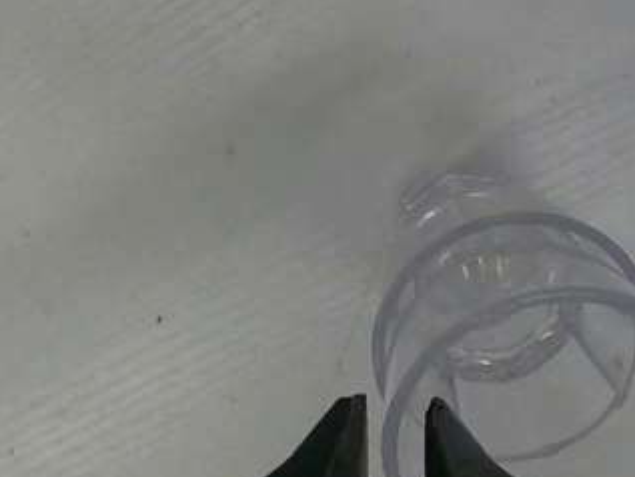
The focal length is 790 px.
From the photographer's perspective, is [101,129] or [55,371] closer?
[101,129]

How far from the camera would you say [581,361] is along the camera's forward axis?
0.243 m

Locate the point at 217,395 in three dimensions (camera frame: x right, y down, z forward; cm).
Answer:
(-3.2, 5.1, 25.5)

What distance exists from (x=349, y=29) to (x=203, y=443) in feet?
0.458

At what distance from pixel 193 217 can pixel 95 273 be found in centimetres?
3.5

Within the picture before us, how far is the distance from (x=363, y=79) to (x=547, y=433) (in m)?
0.130

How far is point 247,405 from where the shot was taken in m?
0.256

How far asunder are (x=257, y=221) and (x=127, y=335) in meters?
0.056

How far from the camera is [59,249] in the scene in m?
0.239

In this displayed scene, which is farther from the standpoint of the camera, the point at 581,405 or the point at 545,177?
the point at 581,405

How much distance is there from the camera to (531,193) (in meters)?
0.229

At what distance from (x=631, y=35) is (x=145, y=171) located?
0.462 ft

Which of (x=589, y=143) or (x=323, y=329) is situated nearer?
(x=589, y=143)

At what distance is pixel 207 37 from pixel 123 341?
0.315 feet

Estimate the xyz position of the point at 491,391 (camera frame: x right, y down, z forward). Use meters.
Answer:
(0.055, 0.048, 0.243)

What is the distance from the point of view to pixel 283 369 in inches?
9.88

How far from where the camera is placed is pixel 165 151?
0.228 m

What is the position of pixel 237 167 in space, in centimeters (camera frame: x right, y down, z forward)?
(-2.2, -2.0, 22.9)

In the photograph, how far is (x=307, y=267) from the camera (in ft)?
0.784

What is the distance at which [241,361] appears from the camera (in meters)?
0.250

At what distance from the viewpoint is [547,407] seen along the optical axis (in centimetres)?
24.9
